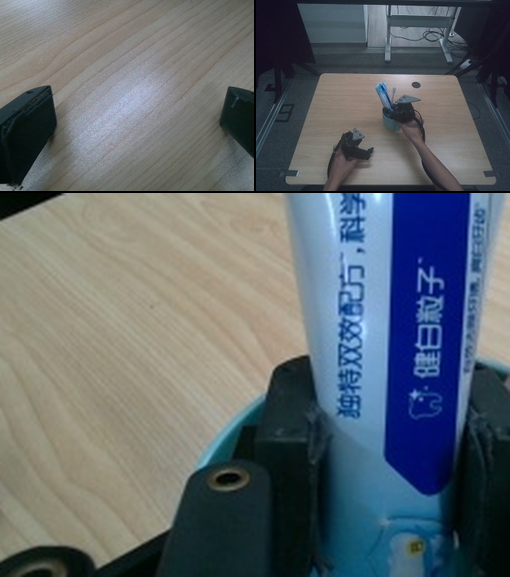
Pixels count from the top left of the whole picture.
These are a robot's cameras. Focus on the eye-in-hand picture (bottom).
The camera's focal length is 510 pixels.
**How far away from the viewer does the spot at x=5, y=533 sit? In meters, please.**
0.223 m

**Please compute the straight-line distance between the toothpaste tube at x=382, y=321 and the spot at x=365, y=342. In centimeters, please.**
0.4 cm

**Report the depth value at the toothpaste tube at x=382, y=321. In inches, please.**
2.6 in

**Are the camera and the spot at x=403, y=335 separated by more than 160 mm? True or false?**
False

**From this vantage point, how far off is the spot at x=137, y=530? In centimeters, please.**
21.0 cm

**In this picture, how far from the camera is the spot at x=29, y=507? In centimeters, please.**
22.8 cm

